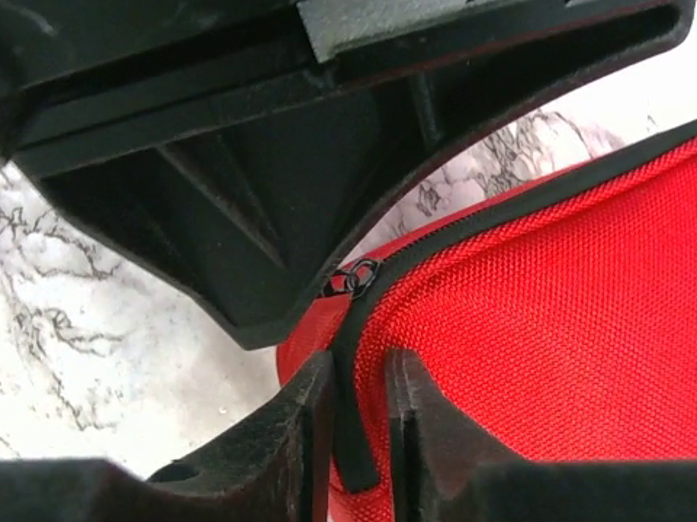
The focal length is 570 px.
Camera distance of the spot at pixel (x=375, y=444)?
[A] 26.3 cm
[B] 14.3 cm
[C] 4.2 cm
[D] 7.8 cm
[B] 14.3 cm
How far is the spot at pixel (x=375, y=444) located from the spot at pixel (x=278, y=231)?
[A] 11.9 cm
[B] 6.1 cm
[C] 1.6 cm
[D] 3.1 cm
[B] 6.1 cm
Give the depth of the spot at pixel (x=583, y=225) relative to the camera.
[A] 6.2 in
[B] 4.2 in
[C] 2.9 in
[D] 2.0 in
[A] 6.2 in
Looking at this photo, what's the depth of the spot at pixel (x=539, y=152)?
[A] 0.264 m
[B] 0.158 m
[A] 0.264 m
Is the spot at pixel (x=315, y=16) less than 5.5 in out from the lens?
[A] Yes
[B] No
[A] Yes
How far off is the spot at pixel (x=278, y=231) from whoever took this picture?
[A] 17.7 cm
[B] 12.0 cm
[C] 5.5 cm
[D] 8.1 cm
[B] 12.0 cm
